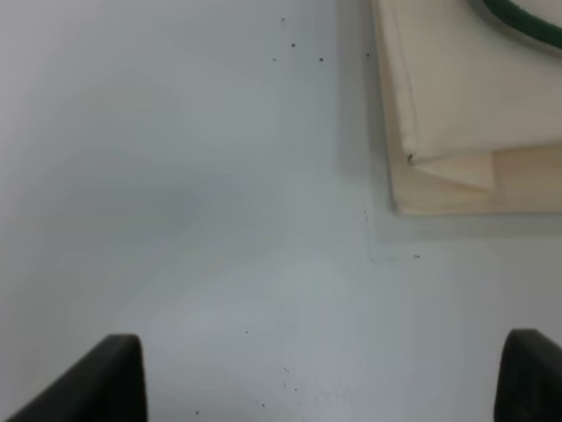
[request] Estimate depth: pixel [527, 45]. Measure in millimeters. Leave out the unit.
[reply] 449
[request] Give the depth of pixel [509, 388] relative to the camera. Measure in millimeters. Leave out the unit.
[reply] 116
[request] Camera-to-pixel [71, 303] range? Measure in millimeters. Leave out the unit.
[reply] 385
